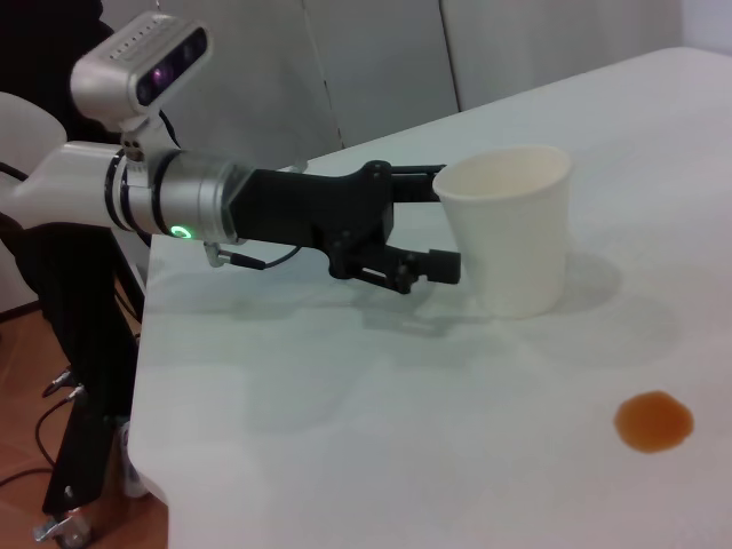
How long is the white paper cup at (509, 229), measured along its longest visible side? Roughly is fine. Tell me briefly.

4 inches or so.

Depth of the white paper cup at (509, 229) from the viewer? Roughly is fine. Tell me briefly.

Depth: 14 inches.

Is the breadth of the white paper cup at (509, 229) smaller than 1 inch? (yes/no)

no

